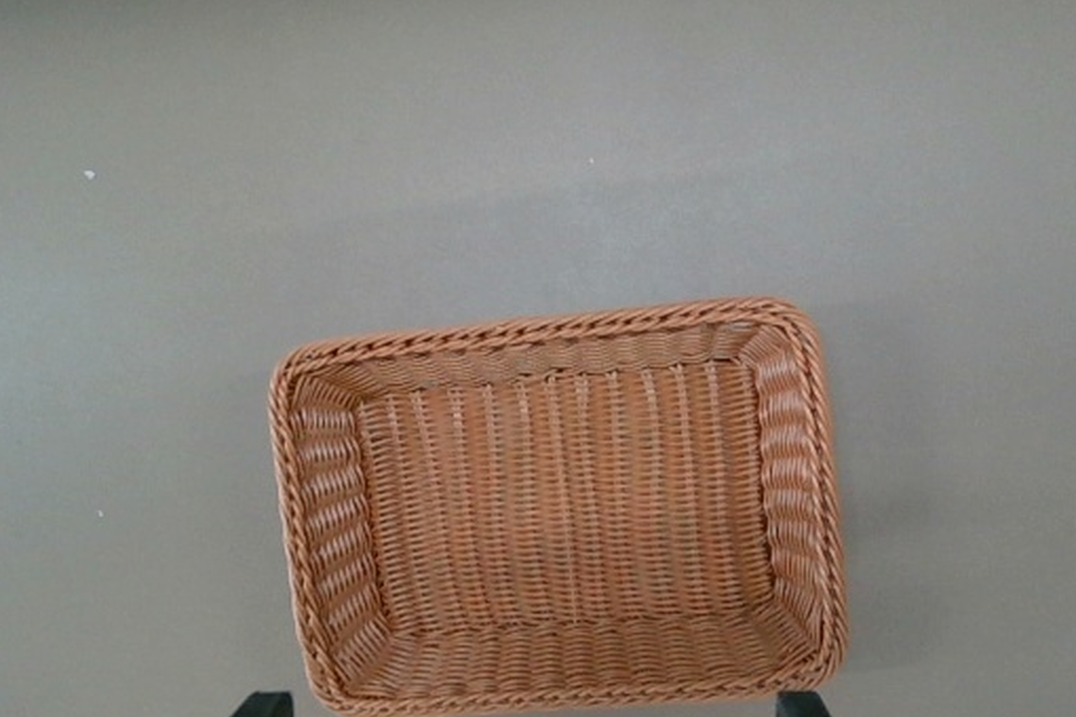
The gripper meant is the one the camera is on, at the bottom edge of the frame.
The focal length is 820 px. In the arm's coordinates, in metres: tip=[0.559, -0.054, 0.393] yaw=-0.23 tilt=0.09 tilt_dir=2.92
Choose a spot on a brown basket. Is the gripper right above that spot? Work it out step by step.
Brown basket: at (547, 513)
Where the gripper would land: (625, 443)
Error right in the picture: about -0.054 m
Error up in the picture: about -0.047 m
Picture right, in the arm's axes = (cos(yaw), sin(yaw)) = (cos(-0.23), sin(-0.23)) = (0.974, -0.228)
Picture up, in the arm's axes = (-sin(yaw), cos(yaw)) = (0.228, 0.974)
Move = error right * picture right + error up * picture up = -0.054 * (0.974, -0.228) + (-0.047) * (0.228, 0.974) = (-0.063, -0.033) m
Target = tip + move = (0.559, -0.054) + (-0.063, -0.033) = (0.496, -0.087) m
Distance to move = sqrt((-0.063)^2 + (-0.033)^2) = 0.071 m
Lined up (within 0.02 m)? 0.071 >= 0.02, so no
